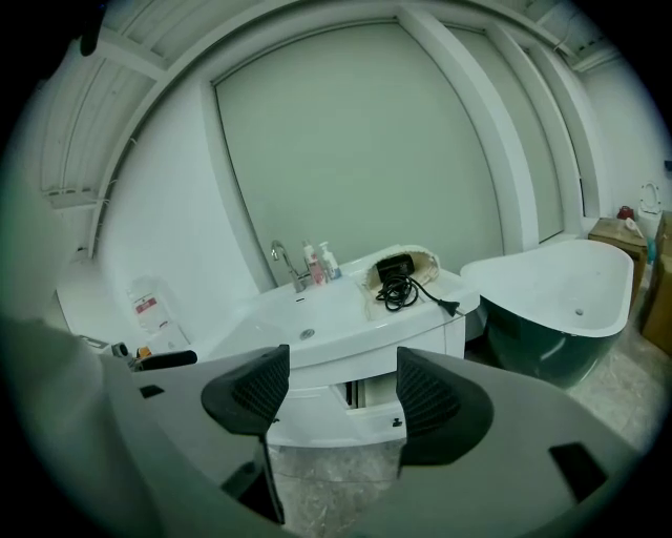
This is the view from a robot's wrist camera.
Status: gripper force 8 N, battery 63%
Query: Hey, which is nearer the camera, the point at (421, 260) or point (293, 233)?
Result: point at (421, 260)
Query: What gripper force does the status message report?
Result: 8 N
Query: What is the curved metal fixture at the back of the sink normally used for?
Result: Running water into the sink
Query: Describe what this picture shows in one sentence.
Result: A gripper with black fingertips faces a white sink counter holding pump bottles and a coiled black cable, with a bathtub to the right.
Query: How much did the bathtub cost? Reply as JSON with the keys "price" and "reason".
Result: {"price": null, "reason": "The photo doesn't show what the bathtub cost, so I can't tell."}
